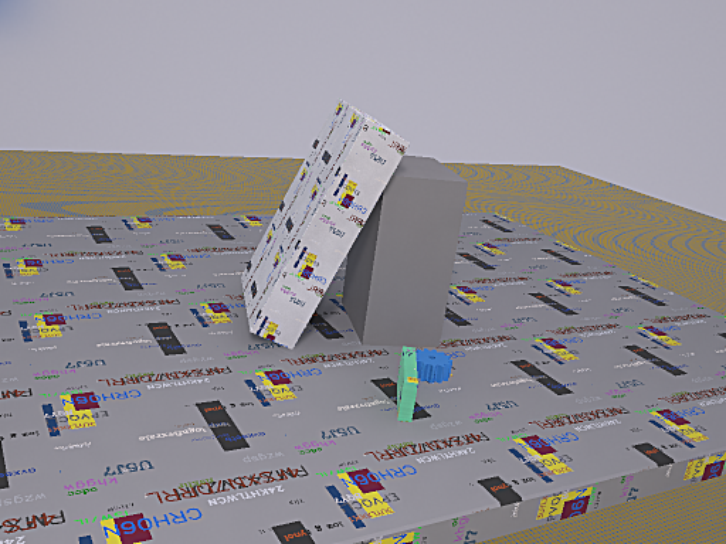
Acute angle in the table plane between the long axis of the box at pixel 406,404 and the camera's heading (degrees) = 1
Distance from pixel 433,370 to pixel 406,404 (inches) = 3.1
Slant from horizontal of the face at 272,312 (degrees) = 90
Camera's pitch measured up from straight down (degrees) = 71
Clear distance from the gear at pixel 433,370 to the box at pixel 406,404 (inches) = 0.6
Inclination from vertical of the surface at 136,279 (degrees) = 90
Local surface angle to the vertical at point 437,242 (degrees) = 0
